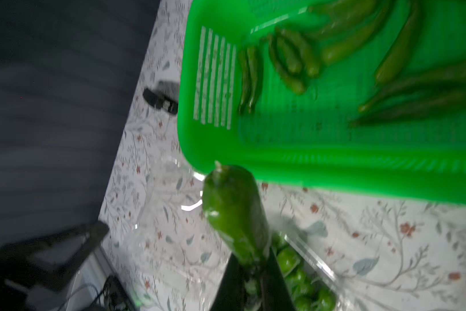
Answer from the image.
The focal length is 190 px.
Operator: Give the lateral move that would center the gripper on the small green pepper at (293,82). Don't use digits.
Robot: Right by five centimetres.
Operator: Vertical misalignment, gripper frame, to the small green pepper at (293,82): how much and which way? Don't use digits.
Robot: Up by four centimetres.
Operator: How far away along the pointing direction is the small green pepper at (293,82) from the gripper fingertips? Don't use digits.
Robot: Twenty-one centimetres.
